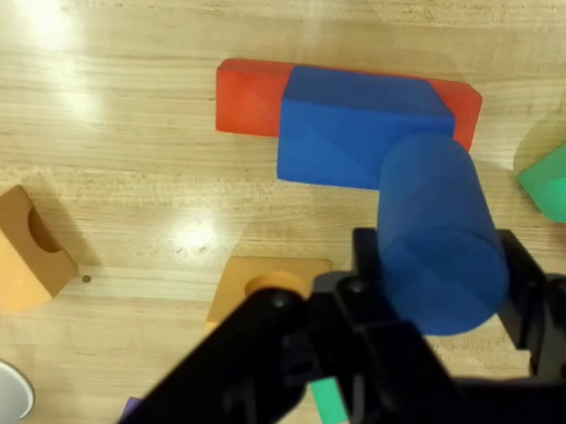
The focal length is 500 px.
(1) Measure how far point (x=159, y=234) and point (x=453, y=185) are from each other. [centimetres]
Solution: approx 26 cm
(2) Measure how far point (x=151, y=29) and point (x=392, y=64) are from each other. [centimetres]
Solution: approx 15 cm
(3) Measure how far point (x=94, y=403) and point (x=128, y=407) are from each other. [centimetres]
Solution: approx 3 cm
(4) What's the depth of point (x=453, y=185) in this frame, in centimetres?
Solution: It's roughly 15 cm from the lens.
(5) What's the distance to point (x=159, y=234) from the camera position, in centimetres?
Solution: About 38 cm from the camera.
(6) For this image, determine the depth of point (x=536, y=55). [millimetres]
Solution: Depth: 288 mm.
